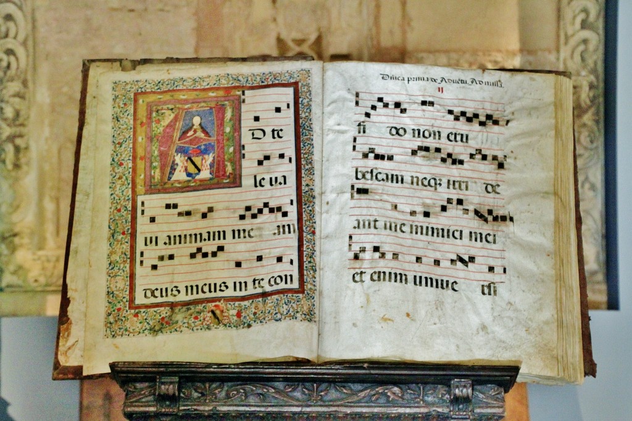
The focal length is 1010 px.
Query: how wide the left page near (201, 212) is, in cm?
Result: The left page near (201, 212) has a width of 41.1 cm.
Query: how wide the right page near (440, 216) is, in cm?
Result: The right page near (440, 216) has a width of 42.8 cm.
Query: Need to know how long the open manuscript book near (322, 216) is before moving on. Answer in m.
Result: Lengthwise, the open manuscript book near (322, 216) comes in at around 0.865 m.
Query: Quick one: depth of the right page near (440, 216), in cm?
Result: The range from the camera to the right page near (440, 216) is 173.5 cm.
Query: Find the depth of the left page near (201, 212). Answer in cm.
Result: Relative to the camera, the left page near (201, 212) sits at a depth of 173.1 cm.
